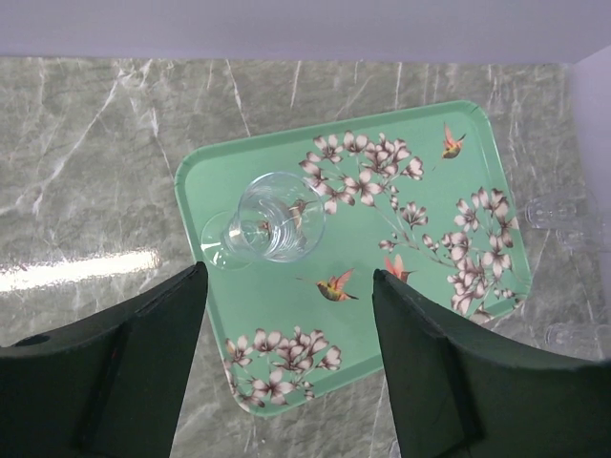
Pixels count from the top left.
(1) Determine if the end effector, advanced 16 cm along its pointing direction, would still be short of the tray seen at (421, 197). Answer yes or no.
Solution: Yes
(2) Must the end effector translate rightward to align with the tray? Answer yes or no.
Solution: Yes
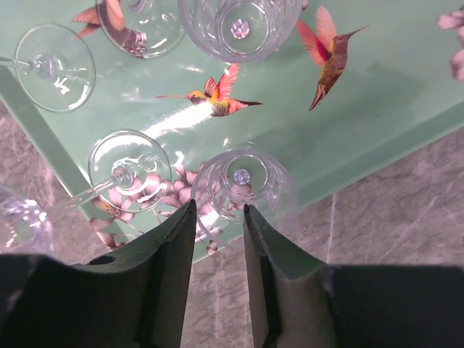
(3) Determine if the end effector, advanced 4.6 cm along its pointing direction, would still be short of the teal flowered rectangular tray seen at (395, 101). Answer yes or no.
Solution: Yes
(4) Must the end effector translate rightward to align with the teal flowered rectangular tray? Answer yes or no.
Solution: Yes
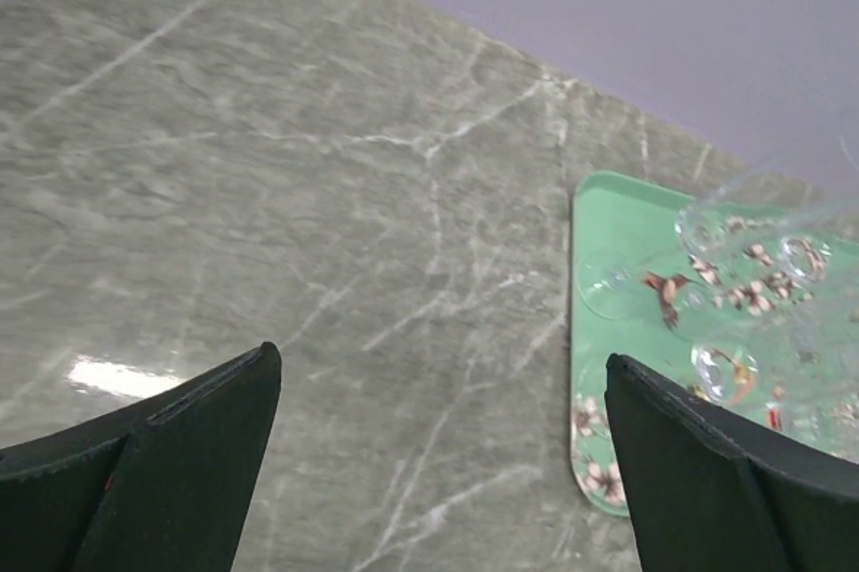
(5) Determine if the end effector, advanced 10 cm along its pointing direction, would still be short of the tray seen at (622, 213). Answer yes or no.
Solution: Yes
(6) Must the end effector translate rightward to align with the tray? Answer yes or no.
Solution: Yes
